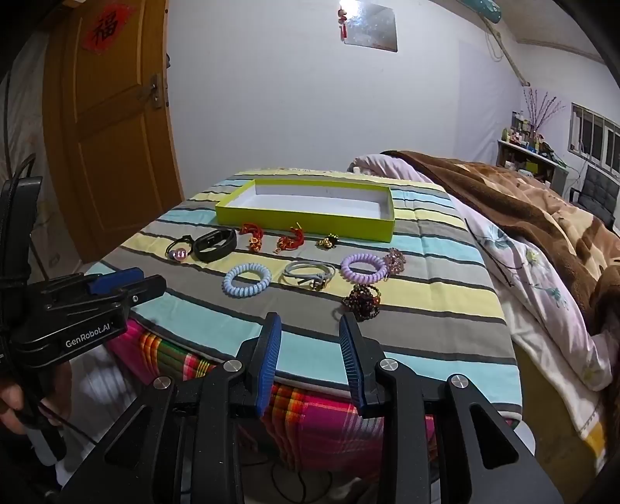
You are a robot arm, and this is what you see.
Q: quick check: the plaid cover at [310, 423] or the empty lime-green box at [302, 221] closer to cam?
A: It looks like the plaid cover is nearer.
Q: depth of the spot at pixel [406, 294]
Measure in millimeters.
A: Roughly 235 millimeters from the viewpoint.
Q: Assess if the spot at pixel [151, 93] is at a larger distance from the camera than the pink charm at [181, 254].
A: Yep
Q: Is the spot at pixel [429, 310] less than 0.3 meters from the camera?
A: Yep
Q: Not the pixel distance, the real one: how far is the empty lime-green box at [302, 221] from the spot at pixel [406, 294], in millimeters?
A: approx 174 millimeters
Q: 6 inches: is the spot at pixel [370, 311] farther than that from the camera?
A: Yep
